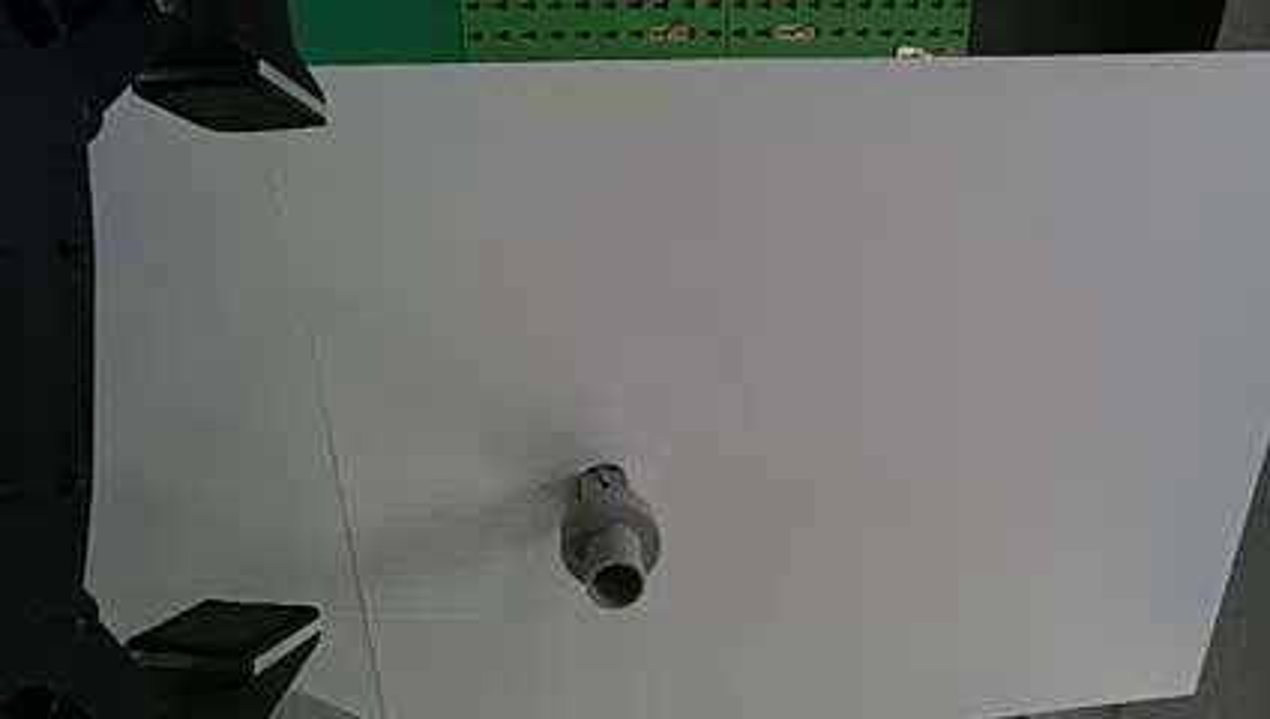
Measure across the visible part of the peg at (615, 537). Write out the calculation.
Real span ≈ 6.5 cm
Edge pixels: (561, 537), (660, 537)
Span in the image = 660 - 561 = 99 px
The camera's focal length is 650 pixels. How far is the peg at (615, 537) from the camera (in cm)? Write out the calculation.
Depth = focal length · real span / span in the image = 650 · 6.5 / 99 = 42.7 cm
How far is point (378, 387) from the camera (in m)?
0.459
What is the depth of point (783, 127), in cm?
43.7
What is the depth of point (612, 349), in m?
0.469
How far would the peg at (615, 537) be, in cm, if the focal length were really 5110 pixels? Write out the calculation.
Depth = focal length · real span / span in the image = 5110 · 6.5 / 99 = 335.5 cm
